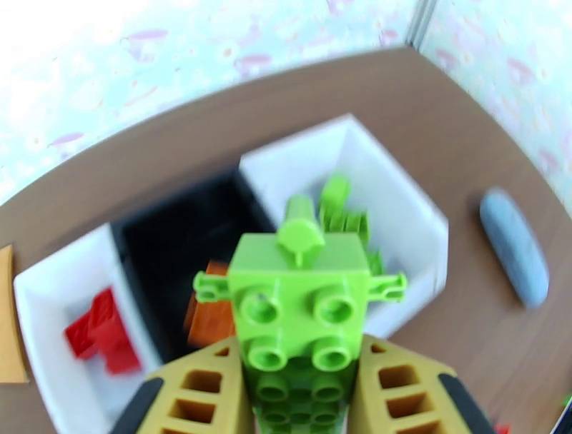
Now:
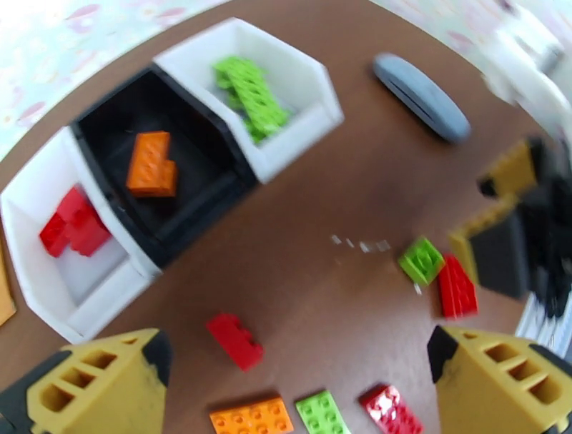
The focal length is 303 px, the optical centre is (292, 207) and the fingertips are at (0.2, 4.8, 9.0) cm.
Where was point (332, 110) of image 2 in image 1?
[438, 280]
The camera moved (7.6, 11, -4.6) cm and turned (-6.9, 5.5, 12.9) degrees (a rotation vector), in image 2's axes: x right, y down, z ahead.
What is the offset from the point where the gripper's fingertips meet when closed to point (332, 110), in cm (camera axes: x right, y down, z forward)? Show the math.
In image 1: (438, 280)
Lens distortion: too large to triangulate
Depth ≈ 30.7 cm
Right of the camera ≈ 4.2 cm
Down from the camera ≈ -10.3 cm
Offset = (right, down, depth) − fingertips = (4.2, -10.3, 30.7) − (0.2, 4.8, 9.0) = (4.0, -15.1, 21.7) cm
Between the fingers? no
